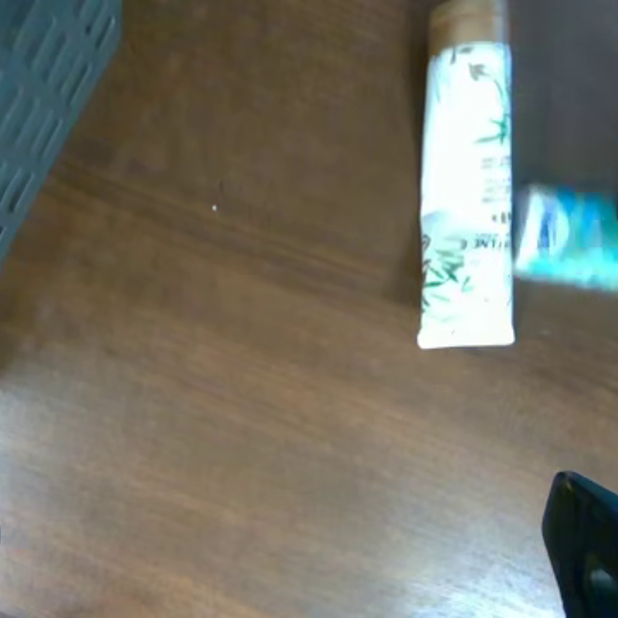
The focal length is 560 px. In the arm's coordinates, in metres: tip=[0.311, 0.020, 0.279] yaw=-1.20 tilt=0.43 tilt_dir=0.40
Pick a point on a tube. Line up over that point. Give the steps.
Tube: at (469, 172)
Spot straight below the gripper: (279, 349)
Gap right in the image ≈ 0.113 m
Gap up in the image ≈ 0.112 m
Image right, in the arm's axes = (cos(yaw), sin(yaw)) = (cos(-1.20), sin(-1.20)) = (0.362, -0.932)
Image up, in the arm's axes = (-sin(yaw), cos(yaw)) = (0.932, 0.362)
Move = gap right × image right + gap up × image up = 0.113 × (0.362, -0.932) + 0.112 × (0.932, 0.362) = (0.145, -0.065) m
Goal = tip + move = (0.311, 0.020) + (0.145, -0.065) = (0.456, -0.045) m
Distance to move = √(0.145² + (-0.065)²) = 0.159 m
Lined up before the move (within 0.02 m)? 0.159 ≥ 0.02, so no
